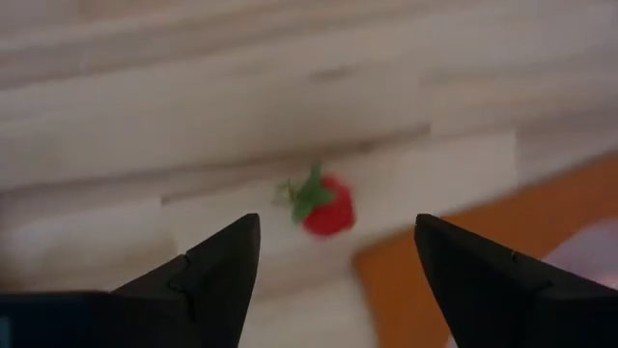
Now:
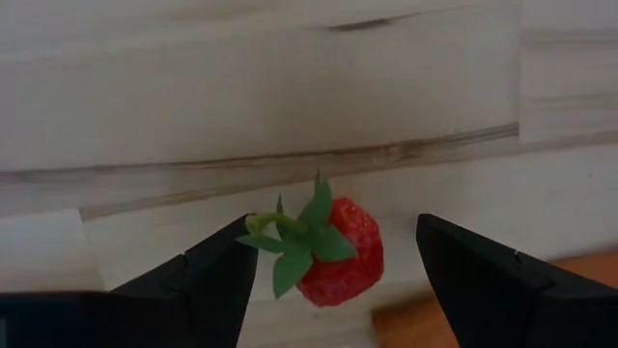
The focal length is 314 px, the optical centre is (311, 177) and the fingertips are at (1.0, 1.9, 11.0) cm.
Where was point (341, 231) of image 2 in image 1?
[329, 189]
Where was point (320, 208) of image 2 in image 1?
[315, 180]
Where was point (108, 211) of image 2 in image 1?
[177, 197]
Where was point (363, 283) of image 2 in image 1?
[344, 223]
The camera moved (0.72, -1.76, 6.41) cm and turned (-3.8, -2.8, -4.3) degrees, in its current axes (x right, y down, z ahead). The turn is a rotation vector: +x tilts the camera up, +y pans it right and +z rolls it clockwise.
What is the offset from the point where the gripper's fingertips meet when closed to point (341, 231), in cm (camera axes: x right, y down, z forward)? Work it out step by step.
Match in image 1: (329, 189)
Lens distortion: small
Corrected for the turn = (329, 189) rotated by (3.8, 2.8, 4.3) degrees = (344, 170)
Parallax in y = 170 - 231 = -61 px
Pixels from centre = 170 - 177 = -7 px
Depth = (focal length * move down - pixels from centre * move ahead) / parallax = (314 * (-1.76) - (-7) * 6.41) / (-61) = (-552.64 - (-44.87)) / (-61) = -507.77 / (-61) = 8.3 cm
Right of the camera = (x - centre x) * depth / focal length = (341 - 311) * 8.3 / 314 = 0.8 cm
Down from the camera = (y - centre y) * depth / focal length = (231 - 177) * 8.3 / 314 = 1.4 cm
Offset = (right, down, depth) - fingertips = (0.8, 1.4, 8.3) - (1.0, 1.9, 11.0) = (-0.2, -0.5, -2.7) cm
Would closing now pinch that exact spot? maybe
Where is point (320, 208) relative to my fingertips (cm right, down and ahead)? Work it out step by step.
Match in image 1: (315, 180)
Lens distortion: small
Corrected for the turn = (315, 180) rotated by (3.8, 2.8, 4.3) degrees = (331, 160)
Parallax in y = 160 - 208 = -48 px
Pixels from centre = 160 - 177 = -17 px
Depth = (focal length * move down - pixels from centre * move ahead) / parallax = (314 * (-1.76) - (-17) * 6.41) / (-48) = (-552.64 - (-108.97)) / (-48) = -443.67 / (-48) = 9.2 cm
Right of the camera = (x - centre x) * depth / focal length = (320 - 311) * 9.2 / 314 = 0.3 cm
Down from the camera = (y - centre y) * depth / focal length = (208 - 177) * 9.2 / 314 = 0.9 cm
Offset = (right, down, depth) - fingertips = (0.3, 0.9, 9.2) - (1.0, 1.9, 11.0) = (-0.7, -1.0, -1.8) cm
Would closing now pinch that exact spot? maybe
